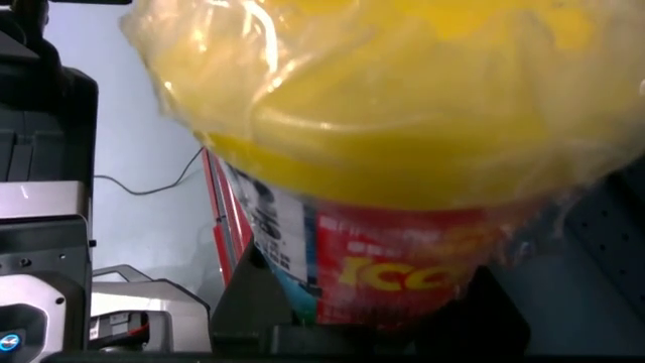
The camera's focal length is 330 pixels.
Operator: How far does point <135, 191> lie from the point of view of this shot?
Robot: 1187mm
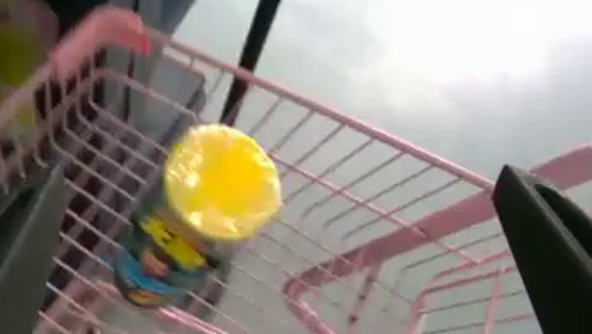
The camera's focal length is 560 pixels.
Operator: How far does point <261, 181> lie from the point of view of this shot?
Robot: 345mm
